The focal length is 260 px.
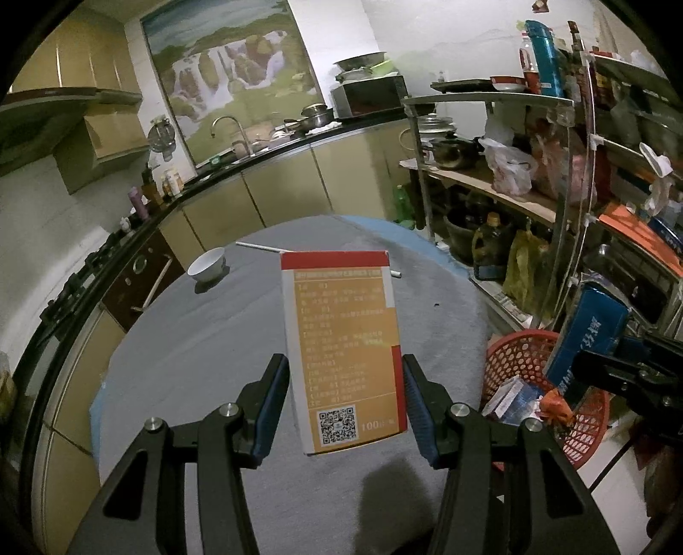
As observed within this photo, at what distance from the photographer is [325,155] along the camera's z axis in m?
1.395

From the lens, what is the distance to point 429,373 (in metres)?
0.297

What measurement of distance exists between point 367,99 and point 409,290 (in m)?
1.572

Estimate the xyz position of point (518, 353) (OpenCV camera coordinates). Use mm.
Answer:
(300, 103, 357)

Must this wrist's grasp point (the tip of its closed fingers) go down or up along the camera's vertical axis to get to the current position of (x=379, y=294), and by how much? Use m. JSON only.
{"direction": "up", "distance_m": 0.034}

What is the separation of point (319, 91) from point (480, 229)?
1.680 metres

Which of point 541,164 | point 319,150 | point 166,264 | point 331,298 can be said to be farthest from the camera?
point 319,150

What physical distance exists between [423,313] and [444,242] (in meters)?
0.949

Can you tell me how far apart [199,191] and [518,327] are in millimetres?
1714

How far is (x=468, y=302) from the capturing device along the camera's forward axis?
0.350m

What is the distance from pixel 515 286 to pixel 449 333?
0.614 metres

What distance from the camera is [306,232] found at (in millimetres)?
699

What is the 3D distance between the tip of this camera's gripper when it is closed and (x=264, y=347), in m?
0.313

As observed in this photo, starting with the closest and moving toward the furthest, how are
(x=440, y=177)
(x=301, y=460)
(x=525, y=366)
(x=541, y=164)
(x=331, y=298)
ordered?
(x=331, y=298) < (x=301, y=460) < (x=525, y=366) < (x=541, y=164) < (x=440, y=177)

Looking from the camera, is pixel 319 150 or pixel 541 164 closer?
pixel 541 164

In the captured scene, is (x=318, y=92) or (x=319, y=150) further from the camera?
(x=318, y=92)

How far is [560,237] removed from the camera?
0.449 m

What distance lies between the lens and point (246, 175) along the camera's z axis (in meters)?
1.344

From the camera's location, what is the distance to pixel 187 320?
54.5cm

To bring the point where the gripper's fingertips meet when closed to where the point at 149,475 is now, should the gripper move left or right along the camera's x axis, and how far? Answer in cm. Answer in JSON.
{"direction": "left", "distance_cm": 5.1}

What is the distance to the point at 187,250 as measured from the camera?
130.0 centimetres

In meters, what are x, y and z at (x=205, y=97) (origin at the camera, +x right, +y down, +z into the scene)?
(-1.027, -1.500, 1.398)

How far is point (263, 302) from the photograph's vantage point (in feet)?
1.676

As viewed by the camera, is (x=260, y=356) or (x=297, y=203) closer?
(x=260, y=356)

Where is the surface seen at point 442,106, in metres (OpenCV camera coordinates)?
(0.625, -1.131, 1.210)

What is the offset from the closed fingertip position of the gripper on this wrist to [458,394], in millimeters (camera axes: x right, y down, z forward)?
(137, 83, 133)

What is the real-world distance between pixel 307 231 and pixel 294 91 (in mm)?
1661
